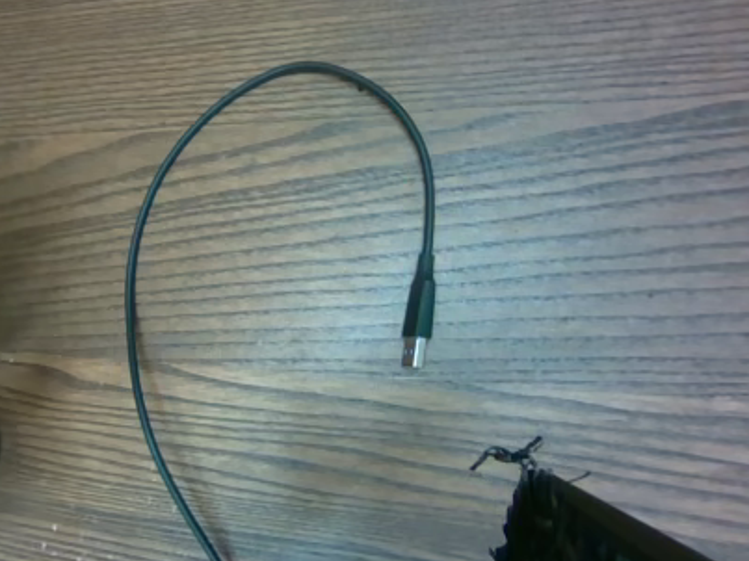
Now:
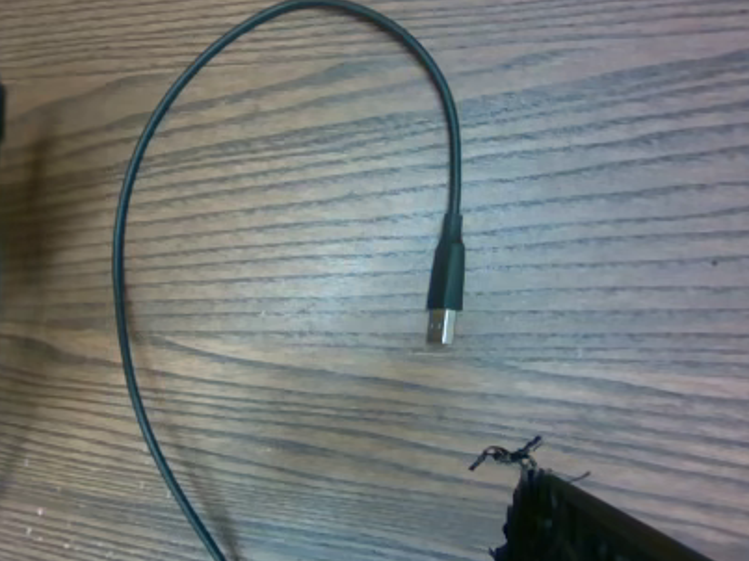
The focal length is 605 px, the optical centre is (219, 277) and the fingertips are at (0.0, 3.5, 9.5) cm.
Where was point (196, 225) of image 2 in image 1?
[199, 264]
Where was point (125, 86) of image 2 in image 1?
[137, 142]
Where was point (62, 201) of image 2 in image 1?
[78, 242]
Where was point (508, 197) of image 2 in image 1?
[472, 239]
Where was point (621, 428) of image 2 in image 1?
[576, 441]
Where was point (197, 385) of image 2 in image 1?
[200, 408]
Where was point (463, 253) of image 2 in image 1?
[434, 288]
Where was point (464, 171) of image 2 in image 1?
[436, 216]
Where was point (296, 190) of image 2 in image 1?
[288, 233]
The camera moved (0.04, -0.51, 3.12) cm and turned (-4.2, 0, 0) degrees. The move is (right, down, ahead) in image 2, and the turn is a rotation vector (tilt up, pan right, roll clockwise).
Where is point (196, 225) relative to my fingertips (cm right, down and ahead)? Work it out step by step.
Match in image 1: (199, 264)
Lens distortion: small
With the camera's turn undone = (199, 264) rotated by (4.2, 0, 0) degrees = (199, 219)
Shift in y = 219 - 225 = -6 px, too small to triangulate
Depth by eye ≈ 26.4 cm
Right of the camera = (x - centre x) · depth / focal length = (196 - 219) · 26.4 / 605 = -1.0 cm
Down from the camera = (y - centre y) · depth / focal length = (225 - 277) · 26.4 / 605 = -2.3 cm
From the fingertips = (right, down, depth) - fingertips = (-1.0, -2.3, 26.4) - (0.0, 3.5, 9.5) = (-1.0, -5.8, 16.9) cm
Between the fingers? no
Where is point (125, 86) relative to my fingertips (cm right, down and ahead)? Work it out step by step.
Match in image 1: (137, 142)
Lens distortion: small
With the camera's turn undone = (137, 142) rotated by (4.2, 0, 0) degrees = (135, 95)
Shift in x = 135 - 125 = 10 px
Pixels from centre = 135 - 219 = -84 px
Depth = (focal length · move right - pixels from centre · move ahead) / shift = (605 · 0.04 - (-84) · 3.12) / 10 = (24.2 - (-262.08)) / 10 = 286.28 / 10 = 28.6 cm
Right of the camera = (x - centre x) · depth / focal length = (125 - 219) · 28.6 / 605 = -4.4 cm
Down from the camera = (y - centre y) · depth / focal length = (86 - 277) · 28.6 / 605 = -9.0 cm
From the fingertips = (right, down, depth) - fingertips = (-4.4, -9.0, 28.6) - (0.0, 3.5, 9.5) = (-4.4, -12.5, 19.1) cm
Between the fingers? no
